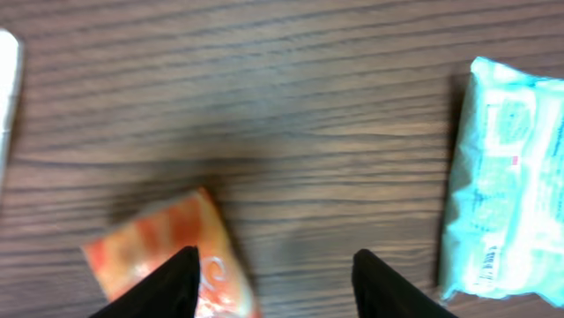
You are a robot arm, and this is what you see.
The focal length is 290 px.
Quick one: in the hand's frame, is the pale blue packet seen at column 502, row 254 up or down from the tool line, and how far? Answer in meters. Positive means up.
-0.035
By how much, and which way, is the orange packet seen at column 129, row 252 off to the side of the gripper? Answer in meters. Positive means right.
-0.059
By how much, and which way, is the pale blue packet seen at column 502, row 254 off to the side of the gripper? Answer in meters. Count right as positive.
0.115
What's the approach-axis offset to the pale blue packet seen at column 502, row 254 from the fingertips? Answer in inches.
1.6
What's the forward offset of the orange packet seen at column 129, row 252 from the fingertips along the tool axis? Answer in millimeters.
15
